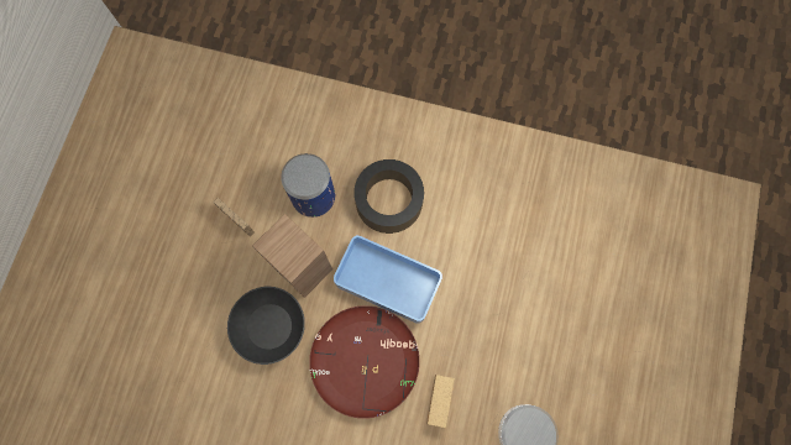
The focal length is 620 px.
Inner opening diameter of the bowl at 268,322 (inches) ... 5 in
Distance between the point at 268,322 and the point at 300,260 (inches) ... 7 in
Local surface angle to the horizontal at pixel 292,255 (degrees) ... 0°
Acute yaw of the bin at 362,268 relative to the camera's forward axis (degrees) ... 68°
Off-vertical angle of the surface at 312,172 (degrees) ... 90°
